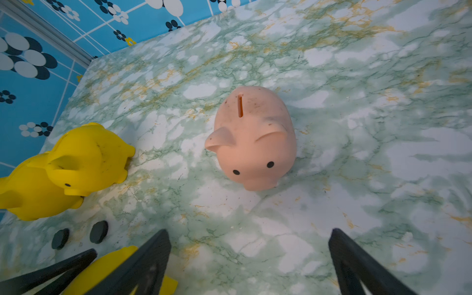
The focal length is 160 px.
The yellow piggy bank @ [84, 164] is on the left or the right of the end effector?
left
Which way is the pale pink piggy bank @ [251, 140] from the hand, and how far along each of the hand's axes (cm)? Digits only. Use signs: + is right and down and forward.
[0.5, -2.2, 7.7]
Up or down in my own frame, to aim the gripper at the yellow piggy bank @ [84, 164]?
down
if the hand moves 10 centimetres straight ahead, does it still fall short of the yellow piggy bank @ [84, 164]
Yep.
